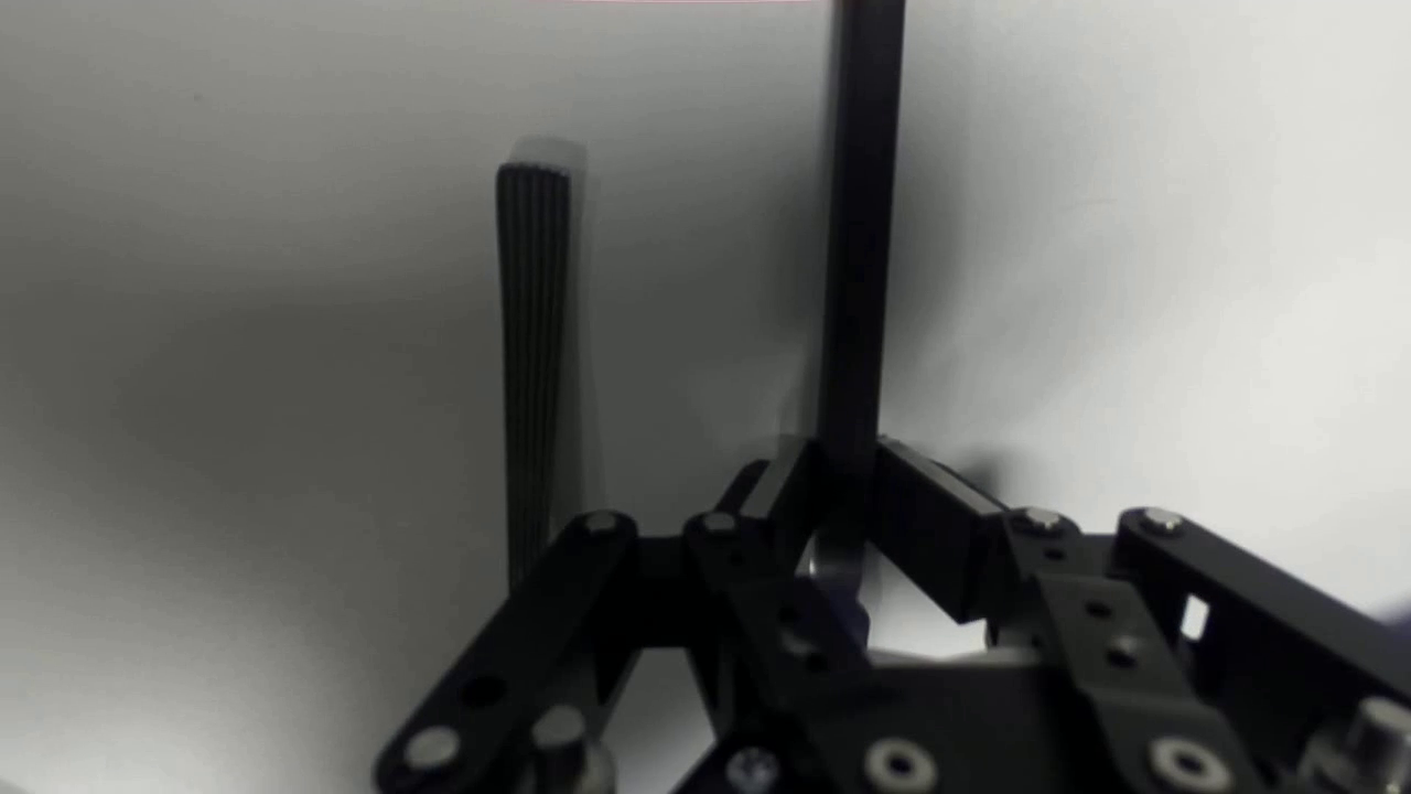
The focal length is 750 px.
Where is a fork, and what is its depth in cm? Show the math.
Pixel: (863, 222)
Endpoints: (828, 236), (890, 240)
Apparent size = sqrt((890 - 828)^2 + (240 - 236)^2) = 62 px
Real size: about 1.2 cm
Distance from the camera = focal length * real size / apparent size = 750 * 1.2 / 62 = 14.5 cm
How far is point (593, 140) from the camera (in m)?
0.140
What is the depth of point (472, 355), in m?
0.155
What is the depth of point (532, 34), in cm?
13.3
